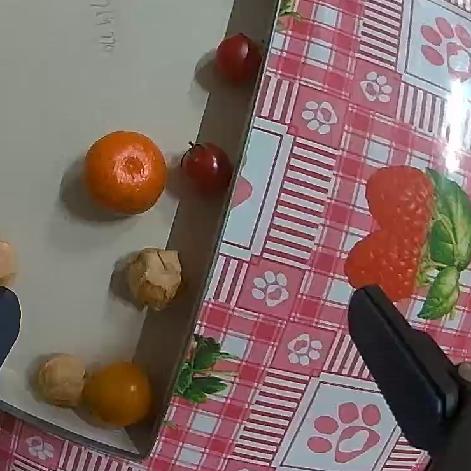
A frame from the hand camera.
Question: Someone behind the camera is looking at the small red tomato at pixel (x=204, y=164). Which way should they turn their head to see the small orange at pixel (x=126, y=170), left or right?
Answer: Left.

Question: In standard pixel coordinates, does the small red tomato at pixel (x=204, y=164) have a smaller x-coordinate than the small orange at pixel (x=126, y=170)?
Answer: No.

